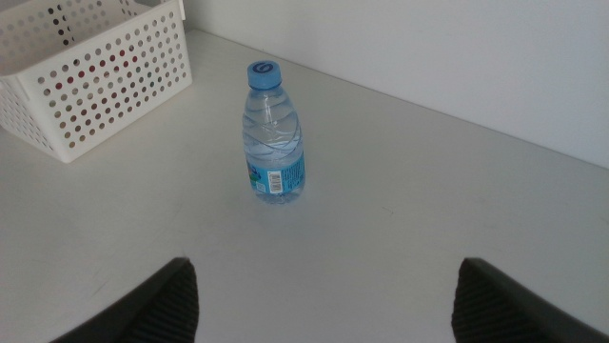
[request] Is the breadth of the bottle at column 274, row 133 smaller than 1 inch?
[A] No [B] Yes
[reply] A
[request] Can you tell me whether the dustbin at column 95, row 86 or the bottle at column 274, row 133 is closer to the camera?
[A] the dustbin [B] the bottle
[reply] B
